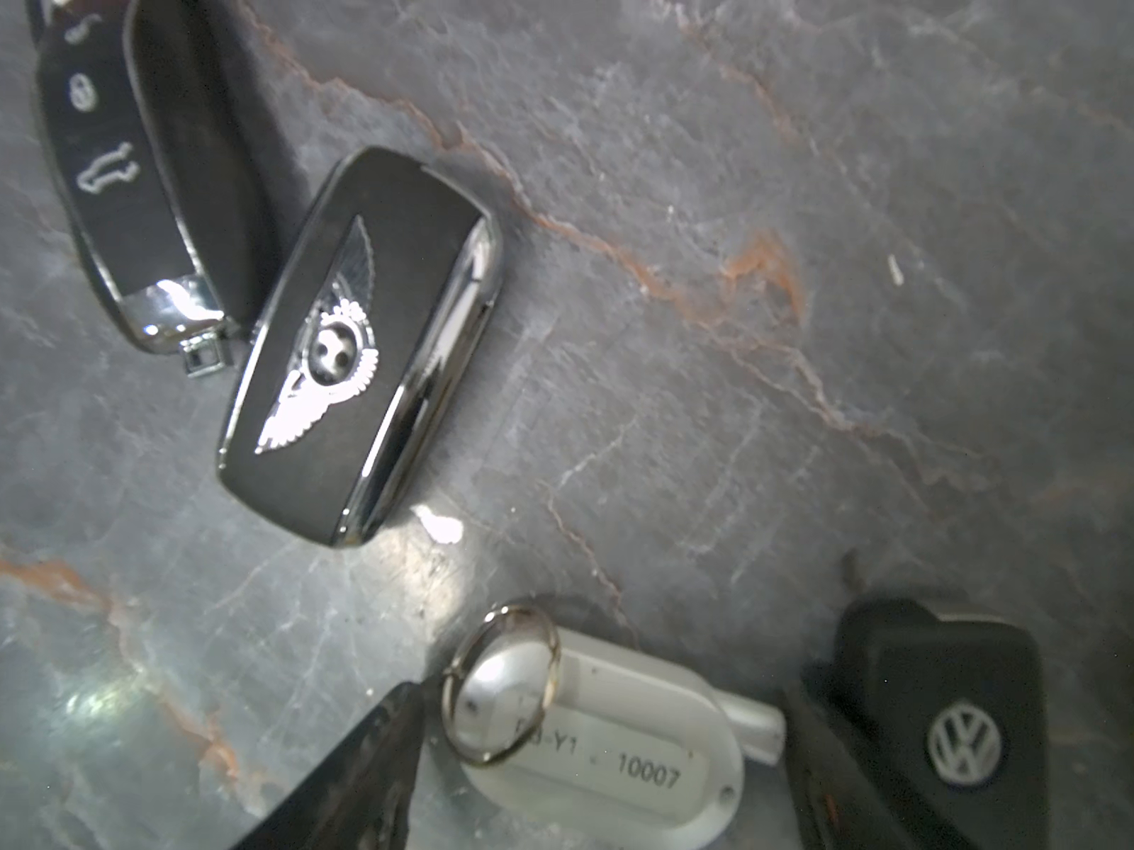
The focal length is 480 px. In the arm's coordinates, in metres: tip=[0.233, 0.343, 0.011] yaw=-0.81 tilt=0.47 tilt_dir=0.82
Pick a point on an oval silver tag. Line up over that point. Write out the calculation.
Oval silver tag: pixel (622, 766)
Going straight down, the gripper lands at: (606, 694)
Error right in the image ≈ 0.004 m
Error up in the image ≈ -0.005 m
Image right, in the arm's axes = (cos(yaw), sin(yaw)) = (cos(-0.81), sin(-0.81)) = (0.689, -0.724)
Image up, in the arm's axes = (-sin(yaw), cos(yaw)) = (0.724, 0.689)
Move = error right × image right + error up × image up = 0.004 × (0.689, -0.724) + (-0.005) × (0.724, 0.689) = (-0.001, -0.006) m
New position = tip + move = (0.233, 0.343) + (-0.001, -0.006) = (0.232, 0.337) m
Length of the move = √((-0.001)² + (-0.006)²) = 0.006 m
Lined up before the move (within 0.02 m)? 0.006 < 0.02, so yes
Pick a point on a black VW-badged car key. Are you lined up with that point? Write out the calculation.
Black VW-badged car key: pixel (953, 721)
Going straight down, the gripper lands at: (606, 694)
Error right in the image ≈ 0.059 m
Error up in the image ≈ 0.005 m (measured parallel to the ground, though from here the point appears below the landing spot)
Image right, in the arm's axes = (cos(yaw), sin(yaw)) = (cos(-0.81), sin(-0.81)) = (0.689, -0.724)
Image up, in the arm's axes = (-sin(yaw), cos(yaw)) = (0.724, 0.689)
Move = error right × image right + error up × image up = 0.059 × (0.689, -0.724) + 0.005 × (0.724, 0.689) = (0.044, -0.039) m
New position = tip + move = (0.233, 0.343) + (0.044, -0.039) = (0.277, 0.304) m
Length of the move = √(0.044² + (-0.039)²) = 0.059 m
Lined up (within 0.02 m)? 0.059 ≥ 0.02, so no
